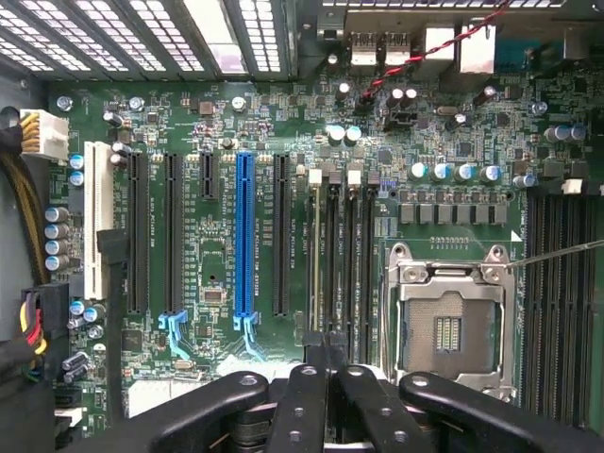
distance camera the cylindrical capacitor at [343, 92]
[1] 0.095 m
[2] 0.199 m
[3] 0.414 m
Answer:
[2]
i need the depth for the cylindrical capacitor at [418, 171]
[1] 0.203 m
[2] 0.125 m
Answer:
[1]
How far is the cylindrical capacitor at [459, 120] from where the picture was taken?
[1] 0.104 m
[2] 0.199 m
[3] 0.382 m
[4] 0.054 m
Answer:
[2]
